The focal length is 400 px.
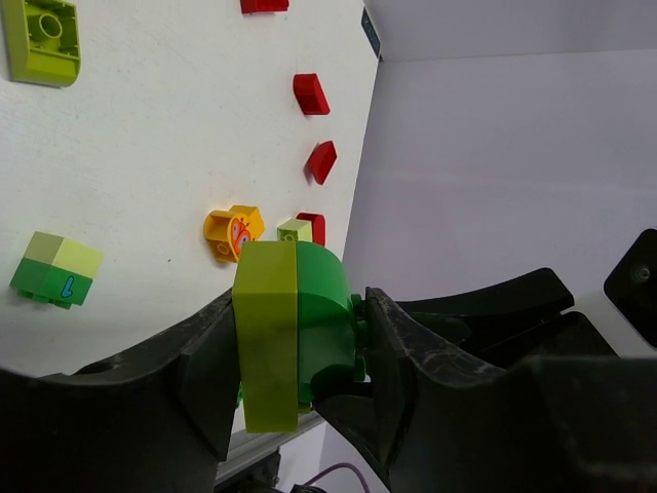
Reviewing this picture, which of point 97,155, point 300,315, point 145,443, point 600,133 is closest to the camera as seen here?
point 145,443

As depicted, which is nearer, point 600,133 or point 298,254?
point 298,254

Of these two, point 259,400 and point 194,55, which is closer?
point 259,400

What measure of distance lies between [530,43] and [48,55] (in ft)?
2.491

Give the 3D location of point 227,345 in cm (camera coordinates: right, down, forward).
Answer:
(-2.7, 2.7, 11.6)

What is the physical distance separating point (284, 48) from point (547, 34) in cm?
48.5

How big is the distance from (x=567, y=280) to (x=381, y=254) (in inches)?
12.70

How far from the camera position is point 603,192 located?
0.663 m

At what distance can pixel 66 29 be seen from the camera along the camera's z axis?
0.810ft

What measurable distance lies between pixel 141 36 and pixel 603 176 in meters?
0.709

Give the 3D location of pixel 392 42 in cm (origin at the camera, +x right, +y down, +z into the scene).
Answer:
(14.2, -41.0, 79.0)

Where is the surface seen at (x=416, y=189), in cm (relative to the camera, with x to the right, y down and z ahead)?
(18.7, -11.9, 78.9)

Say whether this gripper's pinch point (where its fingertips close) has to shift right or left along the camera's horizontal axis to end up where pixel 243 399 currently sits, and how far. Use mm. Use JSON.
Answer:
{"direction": "left", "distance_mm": 21}

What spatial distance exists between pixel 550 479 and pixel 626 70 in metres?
0.872

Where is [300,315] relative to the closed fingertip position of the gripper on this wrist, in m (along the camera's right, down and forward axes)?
(-0.001, 0.003, -0.026)

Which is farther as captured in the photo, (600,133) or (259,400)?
(600,133)

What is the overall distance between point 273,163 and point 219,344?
1.398ft

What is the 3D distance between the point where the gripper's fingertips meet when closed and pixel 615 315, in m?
0.145

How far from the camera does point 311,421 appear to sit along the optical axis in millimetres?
744

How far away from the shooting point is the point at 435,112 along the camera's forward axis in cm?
79.5

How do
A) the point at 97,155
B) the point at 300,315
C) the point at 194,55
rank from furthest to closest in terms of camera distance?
1. the point at 194,55
2. the point at 97,155
3. the point at 300,315

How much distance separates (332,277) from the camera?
0.435 ft

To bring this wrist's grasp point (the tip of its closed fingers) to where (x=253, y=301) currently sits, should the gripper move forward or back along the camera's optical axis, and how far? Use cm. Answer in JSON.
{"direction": "back", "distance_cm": 2.9}

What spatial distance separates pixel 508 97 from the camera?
0.744 m

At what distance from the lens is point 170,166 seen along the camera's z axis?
36.2 centimetres

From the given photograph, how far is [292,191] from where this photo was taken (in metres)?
0.561

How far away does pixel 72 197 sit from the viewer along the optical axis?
11.24 inches
